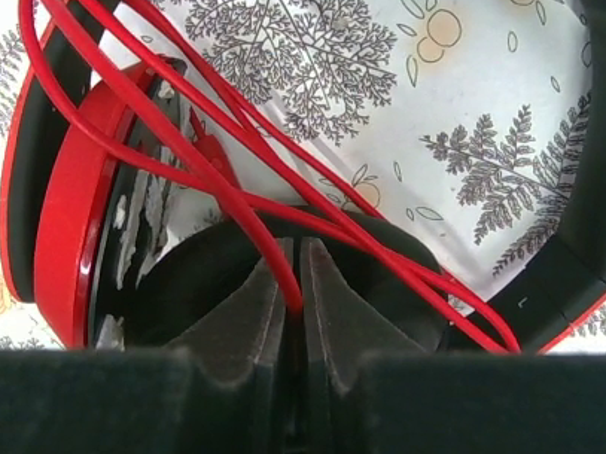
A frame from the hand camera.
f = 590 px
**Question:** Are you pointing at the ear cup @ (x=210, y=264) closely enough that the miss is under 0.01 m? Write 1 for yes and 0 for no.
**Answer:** 0

